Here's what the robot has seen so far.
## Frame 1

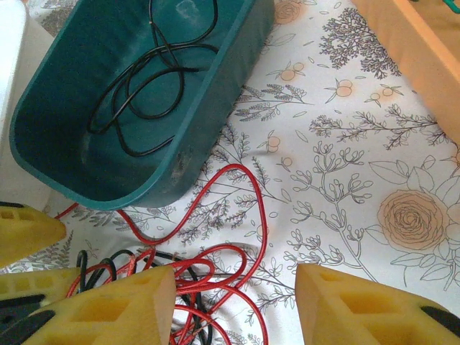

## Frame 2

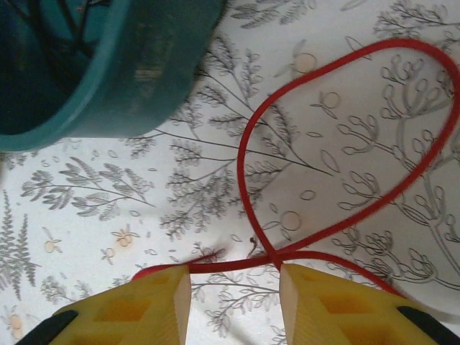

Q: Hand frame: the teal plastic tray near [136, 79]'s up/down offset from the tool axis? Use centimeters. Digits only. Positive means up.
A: +6.0
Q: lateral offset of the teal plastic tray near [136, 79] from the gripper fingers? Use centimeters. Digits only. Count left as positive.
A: +3.3
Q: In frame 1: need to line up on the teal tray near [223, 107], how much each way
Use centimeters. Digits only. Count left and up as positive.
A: +0.6, +2.5
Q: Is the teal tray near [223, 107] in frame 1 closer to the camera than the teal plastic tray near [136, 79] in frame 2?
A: no
